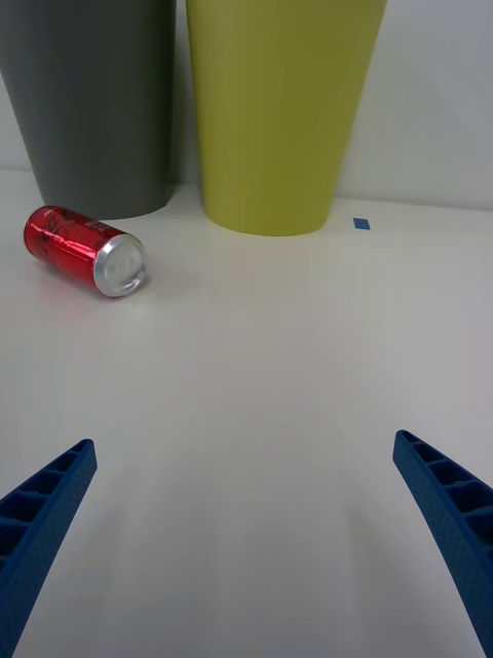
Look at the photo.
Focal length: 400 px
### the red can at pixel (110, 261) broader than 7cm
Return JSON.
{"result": false}

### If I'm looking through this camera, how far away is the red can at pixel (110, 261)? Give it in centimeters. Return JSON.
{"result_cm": 30.7}

